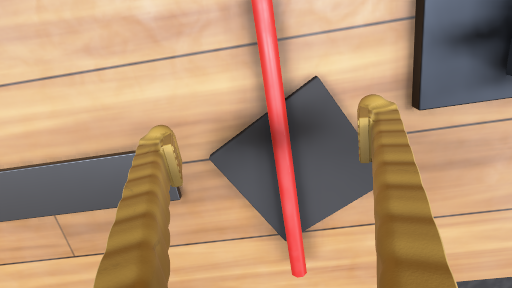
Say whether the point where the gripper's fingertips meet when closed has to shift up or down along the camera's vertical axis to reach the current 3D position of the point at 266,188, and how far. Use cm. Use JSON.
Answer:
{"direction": "down", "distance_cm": 6.1}

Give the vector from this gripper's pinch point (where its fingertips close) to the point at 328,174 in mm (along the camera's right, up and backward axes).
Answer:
(76, -43, -102)

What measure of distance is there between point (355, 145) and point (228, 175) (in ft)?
0.483

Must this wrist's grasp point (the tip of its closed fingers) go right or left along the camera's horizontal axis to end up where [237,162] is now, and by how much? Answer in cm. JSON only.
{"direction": "left", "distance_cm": 2.9}

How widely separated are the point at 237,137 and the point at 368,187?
0.537 ft

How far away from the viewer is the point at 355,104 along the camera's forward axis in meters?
0.316

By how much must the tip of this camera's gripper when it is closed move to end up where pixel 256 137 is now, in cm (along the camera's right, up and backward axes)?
(-0.7, -0.1, -8.7)

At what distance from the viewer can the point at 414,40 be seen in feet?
0.944

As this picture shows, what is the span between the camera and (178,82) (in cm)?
31.2

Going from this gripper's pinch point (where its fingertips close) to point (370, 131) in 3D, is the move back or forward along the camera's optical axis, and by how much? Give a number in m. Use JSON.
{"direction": "back", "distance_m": 0.048}

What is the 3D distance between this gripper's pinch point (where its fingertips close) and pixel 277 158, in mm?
80

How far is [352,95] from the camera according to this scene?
312 millimetres

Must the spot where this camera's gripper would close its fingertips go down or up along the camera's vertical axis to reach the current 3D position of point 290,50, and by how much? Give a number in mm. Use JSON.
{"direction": "up", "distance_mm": 87}

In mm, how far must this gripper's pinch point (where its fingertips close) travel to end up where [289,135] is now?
90

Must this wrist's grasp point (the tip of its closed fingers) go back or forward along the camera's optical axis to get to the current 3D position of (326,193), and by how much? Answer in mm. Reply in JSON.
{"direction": "forward", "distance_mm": 111}

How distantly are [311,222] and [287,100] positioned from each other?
158 millimetres

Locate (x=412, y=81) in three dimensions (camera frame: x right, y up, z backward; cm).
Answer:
(16.4, 6.5, -30.5)

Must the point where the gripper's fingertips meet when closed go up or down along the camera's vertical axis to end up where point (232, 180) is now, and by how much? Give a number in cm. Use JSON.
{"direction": "down", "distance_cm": 5.1}

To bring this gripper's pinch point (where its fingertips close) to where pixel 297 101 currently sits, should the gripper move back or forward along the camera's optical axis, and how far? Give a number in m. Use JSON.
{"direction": "forward", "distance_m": 0.071}

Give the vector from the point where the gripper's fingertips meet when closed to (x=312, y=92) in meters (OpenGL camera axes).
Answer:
(0.050, 0.045, -0.067)
